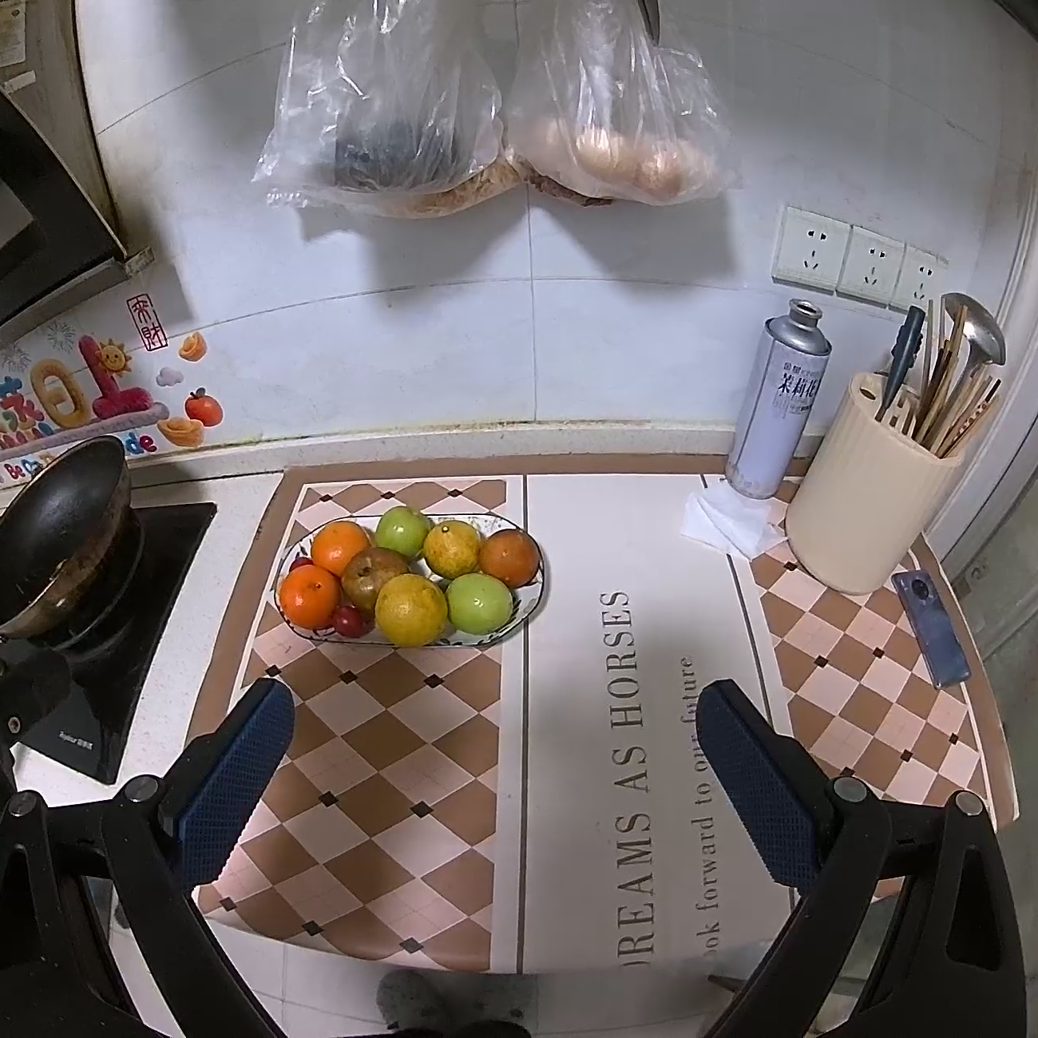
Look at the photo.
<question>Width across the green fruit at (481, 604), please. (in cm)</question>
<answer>approx. 5.6cm</answer>
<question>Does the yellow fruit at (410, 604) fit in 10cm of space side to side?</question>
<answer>yes</answer>
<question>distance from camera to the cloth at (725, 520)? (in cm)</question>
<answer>approx. 50.3cm</answer>
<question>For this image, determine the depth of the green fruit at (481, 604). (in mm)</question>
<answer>approx. 419mm</answer>
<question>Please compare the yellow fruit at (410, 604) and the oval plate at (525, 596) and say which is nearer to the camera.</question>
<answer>the yellow fruit</answer>
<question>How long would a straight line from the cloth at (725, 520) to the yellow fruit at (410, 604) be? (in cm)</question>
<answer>approx. 34.9cm</answer>
